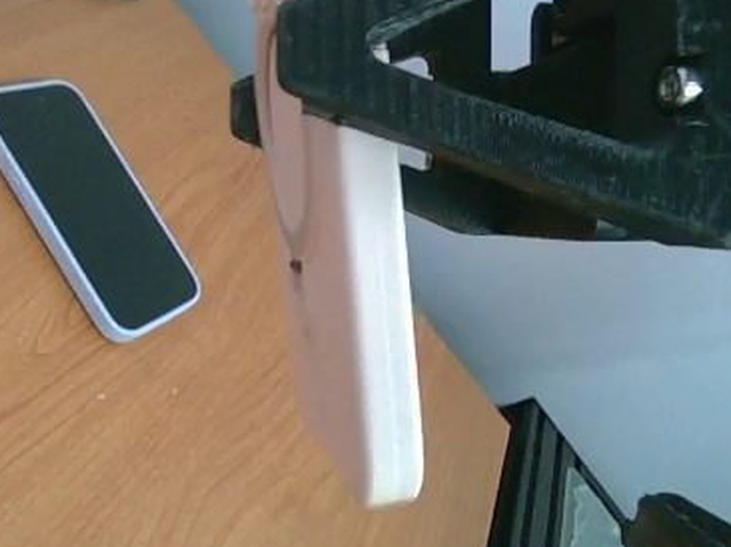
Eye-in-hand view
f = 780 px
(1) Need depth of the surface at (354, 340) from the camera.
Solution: 137 mm
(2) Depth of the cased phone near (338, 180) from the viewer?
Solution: 133 mm
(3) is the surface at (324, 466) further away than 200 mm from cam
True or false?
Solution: true
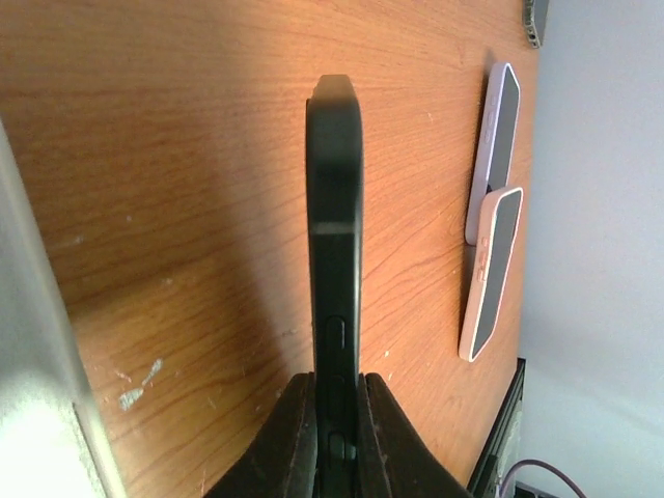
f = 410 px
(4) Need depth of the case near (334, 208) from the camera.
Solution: 64 mm
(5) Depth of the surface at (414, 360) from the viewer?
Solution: 272 mm
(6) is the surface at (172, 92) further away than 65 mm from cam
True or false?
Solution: true
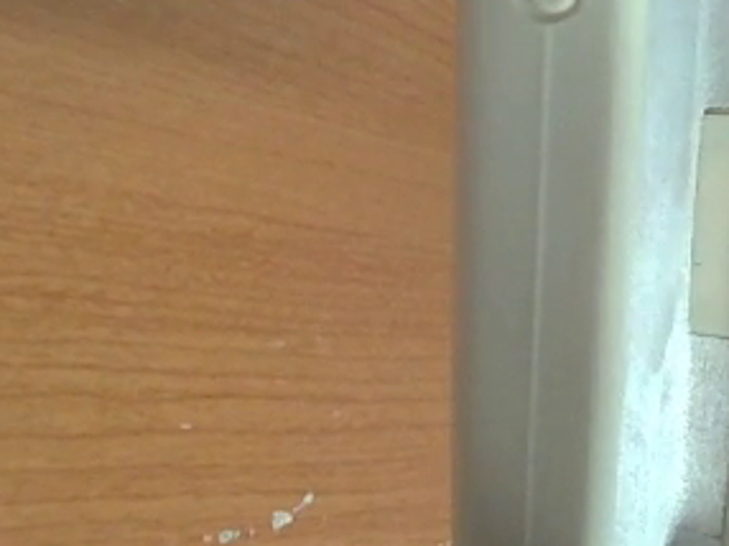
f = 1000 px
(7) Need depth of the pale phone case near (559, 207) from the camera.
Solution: 67 mm
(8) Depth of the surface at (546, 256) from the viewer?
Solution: 68 mm
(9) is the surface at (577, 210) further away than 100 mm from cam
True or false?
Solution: false
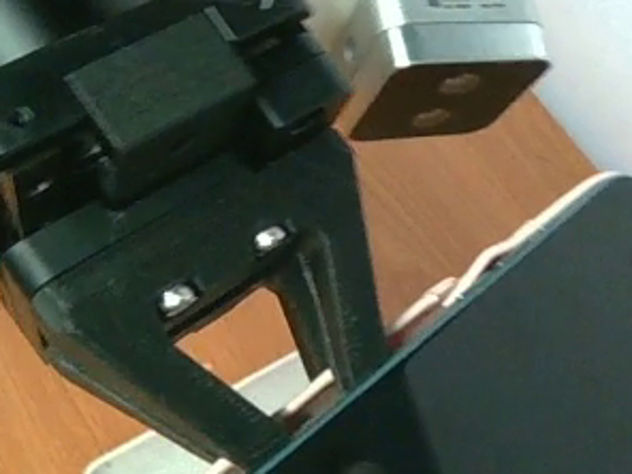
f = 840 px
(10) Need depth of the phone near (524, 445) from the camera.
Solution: 169 mm
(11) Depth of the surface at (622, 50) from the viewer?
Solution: 573 mm
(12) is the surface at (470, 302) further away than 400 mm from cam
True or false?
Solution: false
